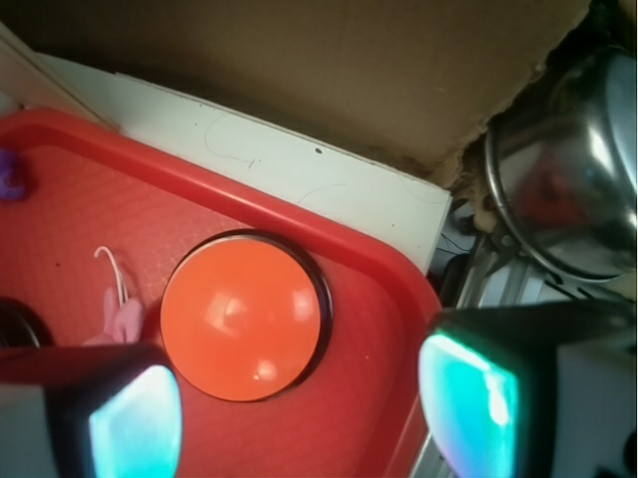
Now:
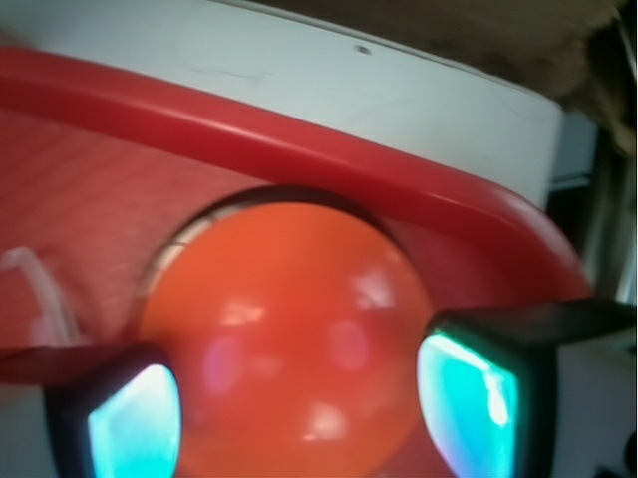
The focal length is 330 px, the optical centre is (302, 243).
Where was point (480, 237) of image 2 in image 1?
[374, 273]
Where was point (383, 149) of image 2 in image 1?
[313, 215]
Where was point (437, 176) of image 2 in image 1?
[343, 233]
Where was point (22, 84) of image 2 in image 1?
[116, 155]
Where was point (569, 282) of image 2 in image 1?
[425, 307]
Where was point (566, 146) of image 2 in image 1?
[451, 220]
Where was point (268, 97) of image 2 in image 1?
[257, 175]
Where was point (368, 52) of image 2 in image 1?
[321, 152]
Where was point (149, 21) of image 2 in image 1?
[193, 122]
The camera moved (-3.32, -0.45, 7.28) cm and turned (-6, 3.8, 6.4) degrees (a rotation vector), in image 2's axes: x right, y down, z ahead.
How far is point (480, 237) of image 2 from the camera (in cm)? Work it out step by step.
Match in image 1: (374, 273)
Lens distortion: small
Without the rotation = (374, 273) rotated by (6, -3.8, -6.4) degrees = (352, 231)
Shift in x = 352 - 480 = -128 px
Pixels from centre = 352 - 302 = 50 px
Depth = (focal length · move right - pixels from centre · move ahead) / shift = (330 · (-3.32) - 50 · 7.28) / (-128) = (-1095.6 - 364) / (-128) = -1459.6 / (-128) = 11.4 cm
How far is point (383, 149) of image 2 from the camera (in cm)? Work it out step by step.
Match in image 1: (313, 215)
Lens distortion: small
Without the rotation = (313, 215) rotated by (6, -3.8, -6.4) degrees = (286, 180)
Shift in x = 286 - 383 = -97 px
Pixels from centre = 286 - 302 = -16 px
Depth = (focal length · move right - pixels from centre · move ahead) / shift = (330 · (-3.32) - (-16) · 7.28) / (-97) = (-1095.6 - (-116.48)) / (-97) = -979.12 / (-97) = 10.1 cm
